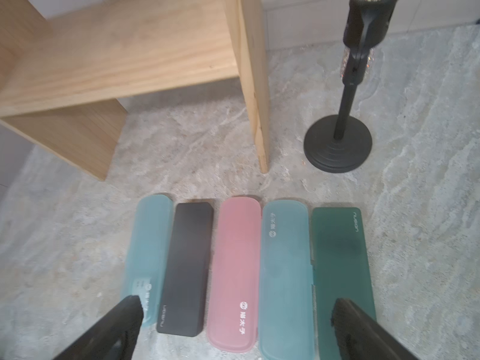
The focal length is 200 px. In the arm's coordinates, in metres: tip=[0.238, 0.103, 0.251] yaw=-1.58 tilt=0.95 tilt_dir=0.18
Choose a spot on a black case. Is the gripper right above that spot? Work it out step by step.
Black case: pixel (181, 308)
Where the gripper would land: (276, 301)
Error right in the image ≈ -0.146 m
Error up in the image ≈ -0.010 m
Image right, in the arm's axes = (cos(yaw), sin(yaw)) = (cos(-1.58), sin(-1.58)) = (-0.009, -1.000)
Image up, in the arm's axes = (-sin(yaw), cos(yaw)) = (1.000, -0.009)
Move = error right × image right + error up × image up = -0.146 × (-0.009, -1.000) + (-0.010) × (1.000, -0.009) = (-0.009, 0.146) m
Target = tip + move = (0.238, 0.103) + (-0.009, 0.146) = (0.229, 0.249) m
Distance to move = √((-0.009)² + 0.146²) = 0.146 m
Lined up (within 0.02 m)? 0.146 ≥ 0.02, so no
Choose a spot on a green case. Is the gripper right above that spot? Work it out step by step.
Green case: pixel (341, 275)
Where the gripper would land: (276, 301)
Error right in the image ≈ 0.093 m
Error up in the image ≈ 0.031 m
Image right, in the arm's axes = (cos(yaw), sin(yaw)) = (cos(-1.58), sin(-1.58)) = (-0.009, -1.000)
Image up, in the arm's axes = (-sin(yaw), cos(yaw)) = (1.000, -0.009)
Move = error right × image right + error up × image up = 0.093 × (-0.009, -1.000) + 0.031 × (1.000, -0.009) = (0.030, -0.093) m
Target = tip + move = (0.238, 0.103) + (0.030, -0.093) = (0.268, 0.010) m
Distance to move = √(0.030² + (-0.093)²) = 0.098 m
Lined up (within 0.02 m)? 0.098 ≥ 0.02, so no
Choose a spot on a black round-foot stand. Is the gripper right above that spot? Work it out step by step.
Black round-foot stand: pixel (333, 155)
Where the gripper would land: (276, 301)
Error right in the image ≈ 0.116 m
Error up in the image ≈ 0.213 m
Image right, in the arm's axes = (cos(yaw), sin(yaw)) = (cos(-1.58), sin(-1.58)) = (-0.009, -1.000)
Image up, in the arm's axes = (-sin(yaw), cos(yaw)) = (1.000, -0.009)
Move = error right × image right + error up × image up = 0.116 × (-0.009, -1.000) + 0.213 × (1.000, -0.009) = (0.212, -0.118) m
Target = tip + move = (0.238, 0.103) + (0.212, -0.118) = (0.450, -0.015) m
Distance to move = √(0.212² + (-0.118)²) = 0.243 m
Lined up (within 0.02 m)? 0.243 ≥ 0.02, so no
